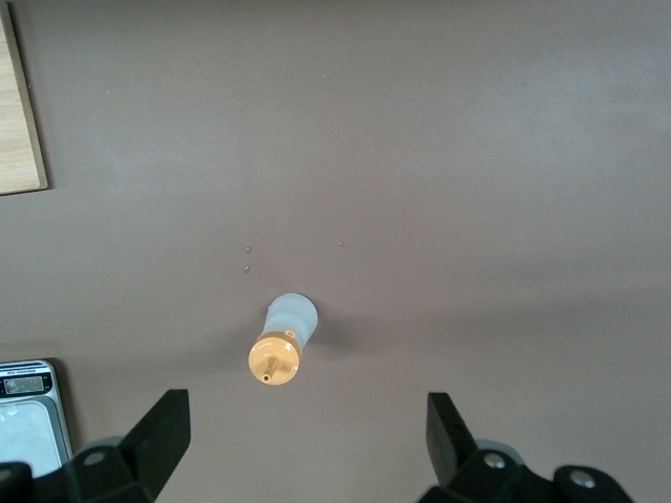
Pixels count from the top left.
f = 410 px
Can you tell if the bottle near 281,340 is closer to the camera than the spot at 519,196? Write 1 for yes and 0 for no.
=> 1
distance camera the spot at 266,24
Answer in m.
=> 0.521 meters
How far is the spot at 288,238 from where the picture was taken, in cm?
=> 56.1 centimeters
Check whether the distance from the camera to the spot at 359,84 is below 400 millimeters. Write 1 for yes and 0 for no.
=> 0
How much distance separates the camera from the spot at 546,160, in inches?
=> 21.2 inches
